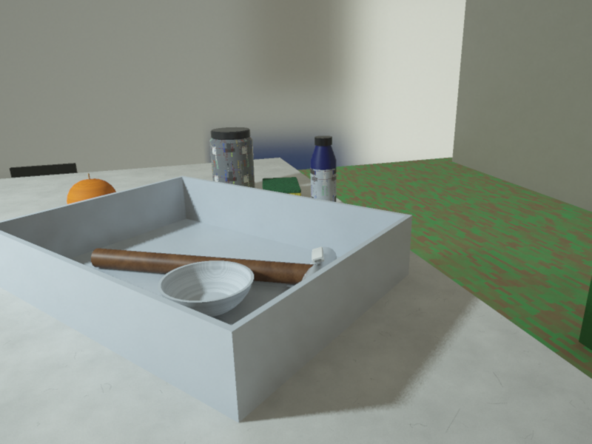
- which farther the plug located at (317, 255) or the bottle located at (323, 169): the bottle
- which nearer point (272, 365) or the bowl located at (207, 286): point (272, 365)
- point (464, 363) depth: 39.0 centimeters
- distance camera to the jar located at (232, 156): 87.2 centimeters
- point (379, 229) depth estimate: 55.9 centimeters
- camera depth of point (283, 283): 52.8 centimeters
